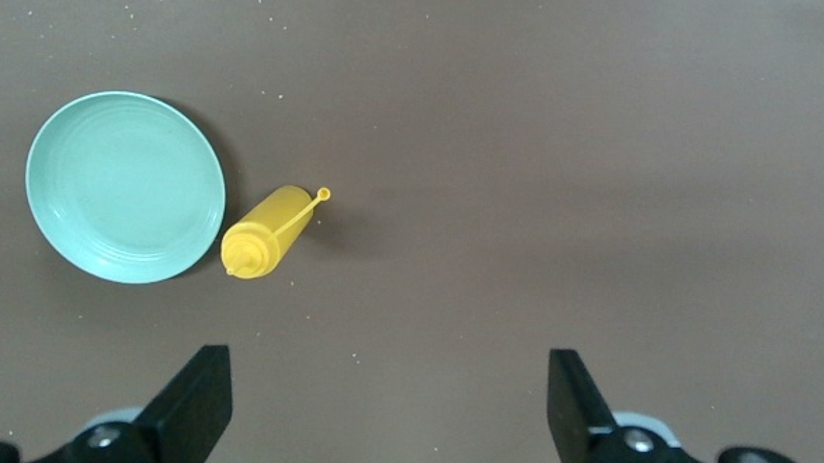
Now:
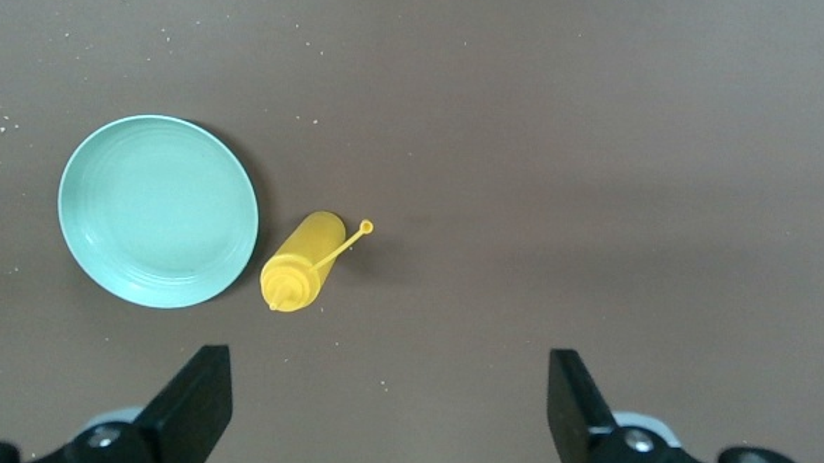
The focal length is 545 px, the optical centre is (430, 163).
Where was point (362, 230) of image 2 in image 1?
[320, 197]
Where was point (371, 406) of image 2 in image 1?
[343, 378]
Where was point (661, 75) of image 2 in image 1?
[623, 44]
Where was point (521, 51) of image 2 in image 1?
[483, 22]
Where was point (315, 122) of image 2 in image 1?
[280, 97]
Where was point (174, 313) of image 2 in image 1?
[146, 289]
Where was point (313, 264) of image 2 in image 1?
[272, 231]
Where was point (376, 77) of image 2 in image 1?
[340, 51]
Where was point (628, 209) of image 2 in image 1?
[592, 179]
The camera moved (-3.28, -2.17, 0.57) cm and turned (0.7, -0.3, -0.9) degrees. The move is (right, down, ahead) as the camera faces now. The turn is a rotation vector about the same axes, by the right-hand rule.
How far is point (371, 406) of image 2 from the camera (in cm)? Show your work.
Match in image 1: (343, 378)
Lens distortion: small
With the camera's turn undone = (343, 378) rotated by (-0.7, 0.3, 0.9) degrees = (342, 384)
Shift in x = 342 - 371 = -29 px
Pixels from centre = 342 - 430 = -88 px
Depth = (focal length · move right - pixels from centre · move ahead) / shift = (545 · (-3.28) - (-88) · 0.57) / (-29) = (-1787.6 - (-50.16)) / (-29) = -1737.44 / (-29) = 59.9 cm
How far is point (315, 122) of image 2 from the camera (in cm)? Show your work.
Match in image 1: (280, 97)
Lens distortion: small
With the camera's turn undone = (280, 97) rotated by (-0.7, 0.3, 0.9) degrees = (284, 102)
Shift in x = 284 - 315 = -31 px
Pixels from centre = 284 - 430 = -146 px
Depth = (focal length · move right - pixels from centre · move ahead) / shift = (545 · (-3.28) - (-146) · 0.57) / (-31) = (-1787.6 - (-83.22)) / (-31) = -1704.38 / (-31) = 55.0 cm
